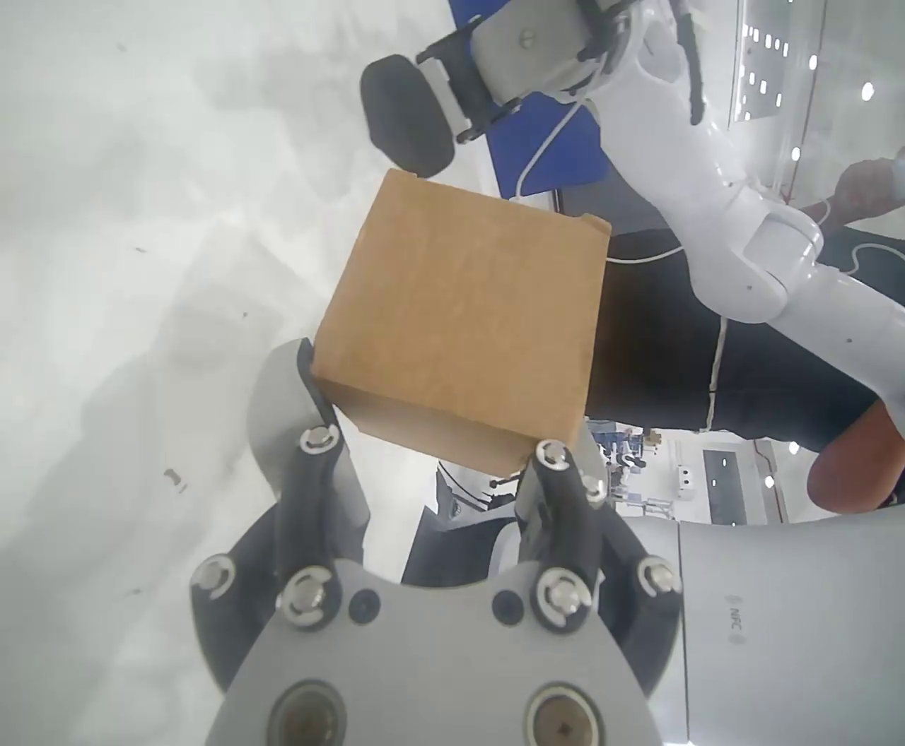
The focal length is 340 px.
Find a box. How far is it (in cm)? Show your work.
Position in the image: (454, 342)
Edges: (333, 296), (592, 357)
Span in the image = √((592 − 333)² + (357 − 296)²) = 266 px
Real span ≈ 8.0 cm
Depth = focal length × real span ÷ span in the image = 340 × 8.0 ÷ 266 = 10.2 cm
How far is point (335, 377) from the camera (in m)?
0.095
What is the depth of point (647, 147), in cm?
27.7
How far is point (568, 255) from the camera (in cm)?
10.7
